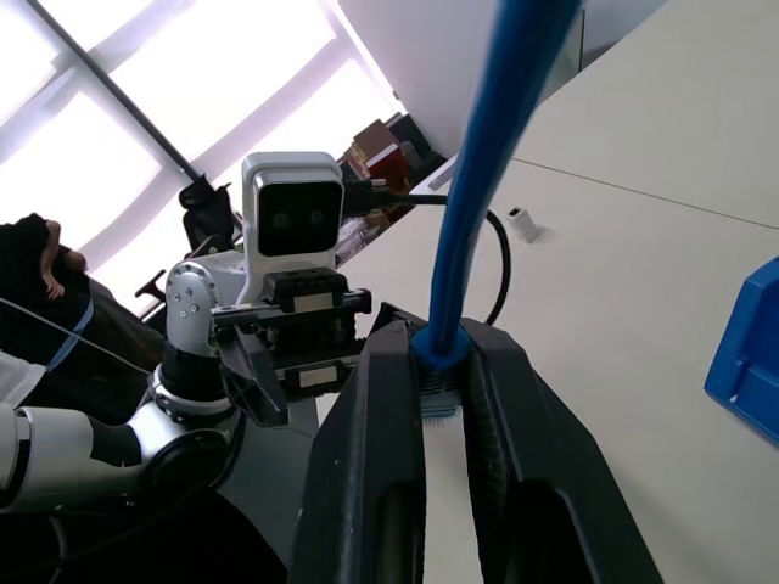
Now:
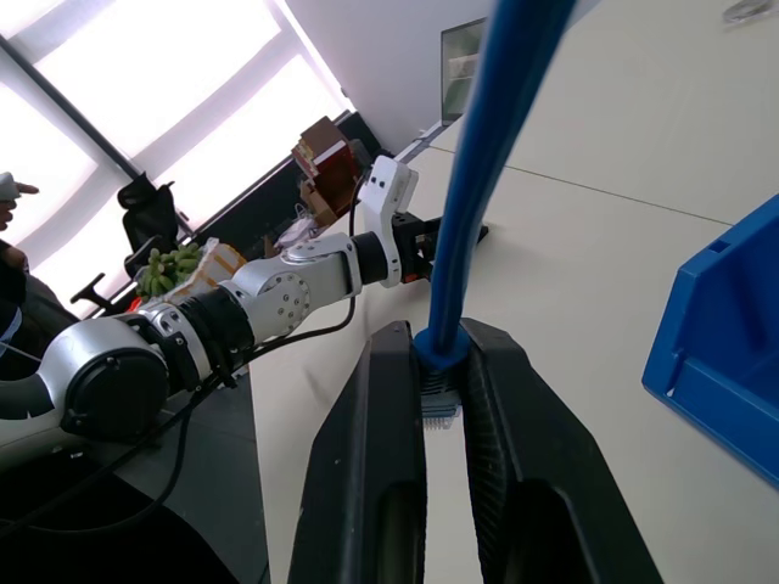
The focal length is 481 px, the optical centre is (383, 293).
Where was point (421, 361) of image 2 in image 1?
on the gripper
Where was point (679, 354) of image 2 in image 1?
[743, 362]
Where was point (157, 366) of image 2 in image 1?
moved
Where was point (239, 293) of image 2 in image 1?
moved
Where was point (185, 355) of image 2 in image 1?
moved
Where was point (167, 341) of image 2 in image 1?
moved
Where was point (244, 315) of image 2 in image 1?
moved
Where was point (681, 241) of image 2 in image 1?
[747, 250]
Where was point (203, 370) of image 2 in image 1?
moved
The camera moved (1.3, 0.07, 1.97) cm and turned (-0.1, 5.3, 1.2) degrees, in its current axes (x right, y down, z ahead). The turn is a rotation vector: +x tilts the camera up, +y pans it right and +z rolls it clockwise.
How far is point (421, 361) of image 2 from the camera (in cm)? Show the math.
In image 1: it moves with the camera, so can't triangulate
Estimated depth ~ 8.5 cm
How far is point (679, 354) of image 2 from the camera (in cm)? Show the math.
In image 1: (743, 362)
Lens distortion: small
Without the rotation = (743, 362) rotated by (0.1, -5.3, -1.2) degrees = (679, 350)
Shift in y = 350 - 354 = -4 px, too small to triangulate
Estimated depth ~ 20.0 cm
